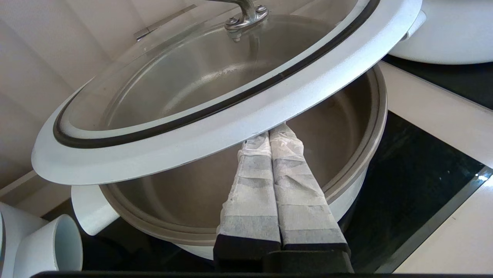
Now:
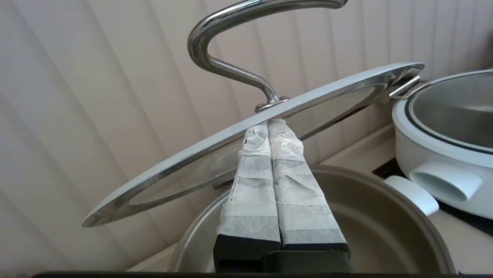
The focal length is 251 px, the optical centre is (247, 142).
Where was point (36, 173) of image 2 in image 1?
out of view
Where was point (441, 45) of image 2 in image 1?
out of view
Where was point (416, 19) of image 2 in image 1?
out of view
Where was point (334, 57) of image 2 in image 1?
out of view
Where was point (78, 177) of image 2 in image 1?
out of view
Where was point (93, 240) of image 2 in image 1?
[10, 122]
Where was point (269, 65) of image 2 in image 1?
out of view
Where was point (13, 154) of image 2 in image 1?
out of view
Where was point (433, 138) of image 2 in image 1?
out of view
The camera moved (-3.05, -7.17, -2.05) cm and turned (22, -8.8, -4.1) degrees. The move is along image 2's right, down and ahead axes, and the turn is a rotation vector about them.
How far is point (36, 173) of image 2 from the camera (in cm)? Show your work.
Same point in image 1: out of view, so can't triangulate
Depth ≈ 36.2 cm
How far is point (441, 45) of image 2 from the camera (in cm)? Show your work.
Same point in image 1: out of view, so can't triangulate
Depth ≈ 61.6 cm
